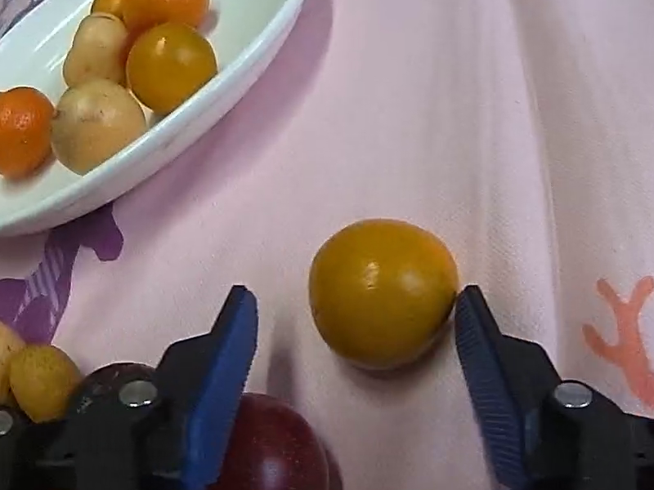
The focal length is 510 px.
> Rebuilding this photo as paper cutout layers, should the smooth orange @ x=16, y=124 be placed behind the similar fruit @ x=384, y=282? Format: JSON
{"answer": "yes"}
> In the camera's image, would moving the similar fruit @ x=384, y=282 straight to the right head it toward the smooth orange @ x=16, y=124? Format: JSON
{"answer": "no"}
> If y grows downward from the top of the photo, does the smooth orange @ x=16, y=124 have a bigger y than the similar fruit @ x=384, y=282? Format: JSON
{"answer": "no"}
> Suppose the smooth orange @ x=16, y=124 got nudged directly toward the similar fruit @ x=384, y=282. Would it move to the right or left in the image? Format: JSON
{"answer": "right"}
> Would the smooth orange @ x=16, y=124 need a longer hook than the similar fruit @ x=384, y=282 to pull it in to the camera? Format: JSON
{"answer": "yes"}
